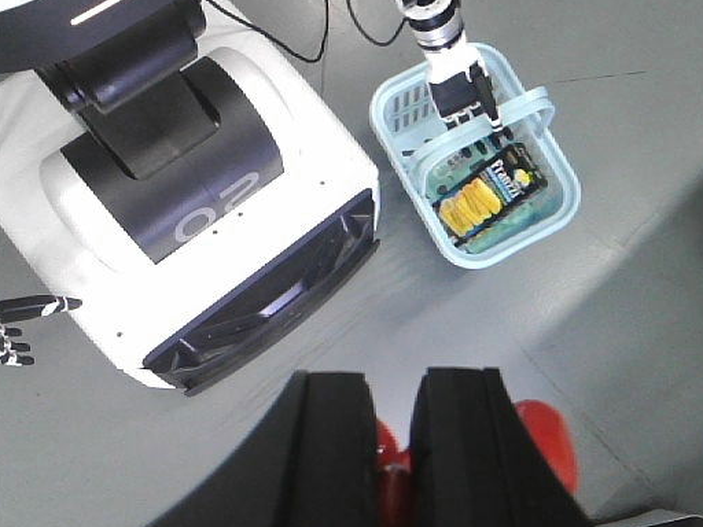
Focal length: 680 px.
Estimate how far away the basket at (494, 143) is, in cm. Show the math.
True span ≈ 24.2 cm
Opposite edges: (405, 190), (553, 113)
Span in the image = √((553 - 405)² + (190 - 113)²) = 167 px
Depth = focal length · true span / span in the image = 680 · 24.2 / 167 = 98.5 cm
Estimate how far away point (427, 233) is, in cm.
121.7
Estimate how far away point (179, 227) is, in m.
0.825
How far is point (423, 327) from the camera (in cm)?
116.5
